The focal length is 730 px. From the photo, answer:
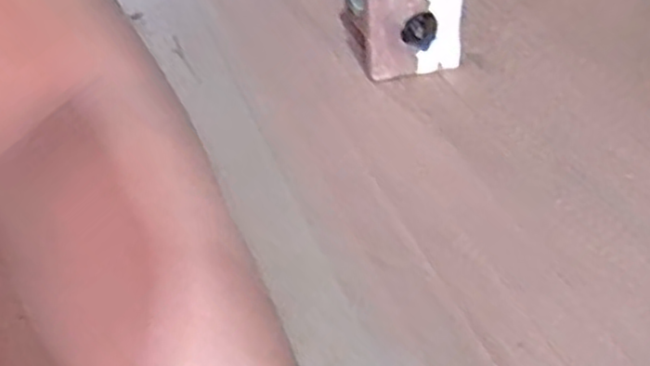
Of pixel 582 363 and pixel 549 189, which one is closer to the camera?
pixel 582 363

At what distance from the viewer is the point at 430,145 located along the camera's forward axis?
1.890ft

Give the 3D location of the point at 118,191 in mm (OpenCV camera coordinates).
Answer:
(-79, 3, 287)

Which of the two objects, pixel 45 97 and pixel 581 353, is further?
pixel 581 353

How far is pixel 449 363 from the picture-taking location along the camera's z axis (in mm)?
428

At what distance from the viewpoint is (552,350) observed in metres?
0.428

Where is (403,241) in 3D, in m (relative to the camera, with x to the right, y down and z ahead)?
(0.054, 0.040, 0.503)

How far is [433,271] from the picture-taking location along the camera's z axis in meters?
0.482

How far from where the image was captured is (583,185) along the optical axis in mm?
530

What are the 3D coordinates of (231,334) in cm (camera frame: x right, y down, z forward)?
(-3.7, 6.0, 29.6)

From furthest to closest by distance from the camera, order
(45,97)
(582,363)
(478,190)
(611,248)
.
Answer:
1. (478,190)
2. (611,248)
3. (582,363)
4. (45,97)

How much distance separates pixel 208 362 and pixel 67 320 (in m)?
0.058

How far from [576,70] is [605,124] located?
77 mm

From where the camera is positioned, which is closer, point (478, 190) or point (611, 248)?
point (611, 248)

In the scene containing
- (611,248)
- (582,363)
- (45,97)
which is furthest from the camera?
(611,248)

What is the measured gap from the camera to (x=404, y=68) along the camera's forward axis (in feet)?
2.036

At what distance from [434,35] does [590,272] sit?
245 mm

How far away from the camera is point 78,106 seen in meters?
0.283

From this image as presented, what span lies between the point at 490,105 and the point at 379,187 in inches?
5.19

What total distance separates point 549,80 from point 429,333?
0.283 meters

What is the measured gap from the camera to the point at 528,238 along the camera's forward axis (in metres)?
0.496

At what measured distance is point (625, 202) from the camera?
512mm

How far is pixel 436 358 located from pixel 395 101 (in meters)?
0.254
